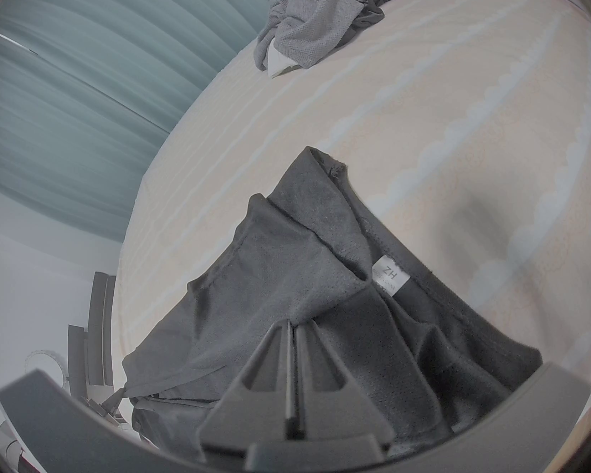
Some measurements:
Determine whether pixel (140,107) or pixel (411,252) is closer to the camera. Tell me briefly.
Looks like pixel (411,252).
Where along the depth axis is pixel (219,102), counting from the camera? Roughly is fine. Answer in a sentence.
Pixel (219,102) sits about 17 inches away.
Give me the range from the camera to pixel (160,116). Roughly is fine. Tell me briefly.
Estimated at 39 inches.
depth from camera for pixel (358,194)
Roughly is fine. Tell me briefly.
5 inches or so.
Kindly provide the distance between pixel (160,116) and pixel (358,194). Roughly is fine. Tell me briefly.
Around 63 inches, point to point.
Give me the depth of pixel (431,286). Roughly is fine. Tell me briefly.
Somewhere near 3 inches.
